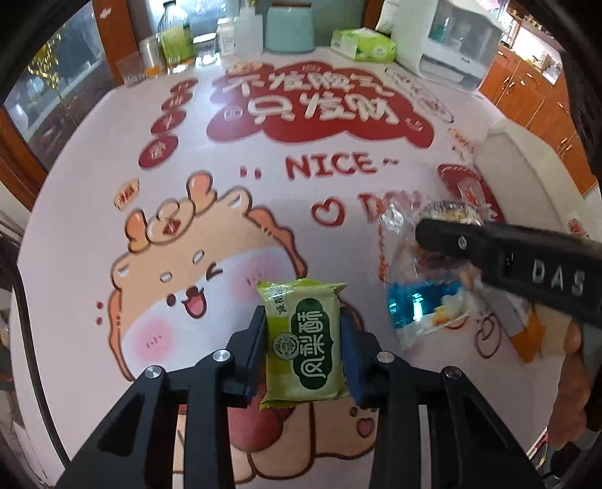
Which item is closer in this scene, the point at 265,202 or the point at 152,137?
the point at 265,202

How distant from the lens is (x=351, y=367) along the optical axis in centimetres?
8.2

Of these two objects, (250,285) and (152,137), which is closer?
(250,285)

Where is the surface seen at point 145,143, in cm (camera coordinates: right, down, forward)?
(-20.4, -14.8, 22.9)

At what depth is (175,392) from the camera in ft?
0.204

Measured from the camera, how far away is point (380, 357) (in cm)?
7.7

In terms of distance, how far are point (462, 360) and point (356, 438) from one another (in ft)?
0.353

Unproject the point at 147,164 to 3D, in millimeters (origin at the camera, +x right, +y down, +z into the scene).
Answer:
(-177, -105, 212)

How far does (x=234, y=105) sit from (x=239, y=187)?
0.526 feet

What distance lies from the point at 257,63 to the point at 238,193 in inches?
14.13

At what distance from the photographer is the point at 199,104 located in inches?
10.41

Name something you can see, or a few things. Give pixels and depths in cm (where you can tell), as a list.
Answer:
- green snack packet (304, 338): 10.6 cm
- tissue pack (363, 45)
- white appliance (458, 49)
- mint container (289, 26)
- orange-and-white packet (526, 331)
- clear bag (444, 210)

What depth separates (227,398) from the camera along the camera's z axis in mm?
66

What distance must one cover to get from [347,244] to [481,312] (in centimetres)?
14.6

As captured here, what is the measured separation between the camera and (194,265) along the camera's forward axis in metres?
0.168

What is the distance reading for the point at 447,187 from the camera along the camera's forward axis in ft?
0.717

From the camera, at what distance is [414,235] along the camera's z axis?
13.8 cm

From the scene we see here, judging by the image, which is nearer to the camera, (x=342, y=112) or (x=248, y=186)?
(x=248, y=186)
